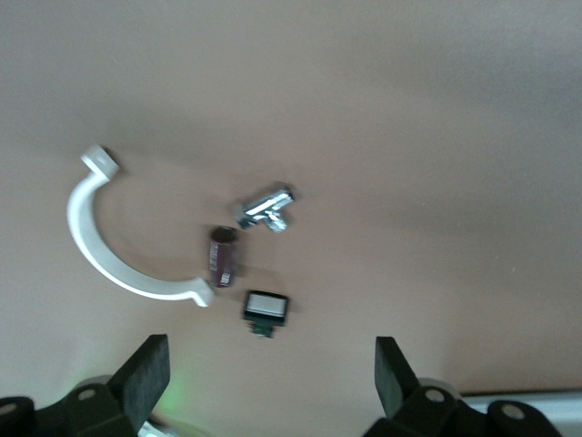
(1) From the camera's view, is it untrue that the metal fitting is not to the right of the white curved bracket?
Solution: Yes.
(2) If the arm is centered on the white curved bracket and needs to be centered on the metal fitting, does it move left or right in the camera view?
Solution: Right.
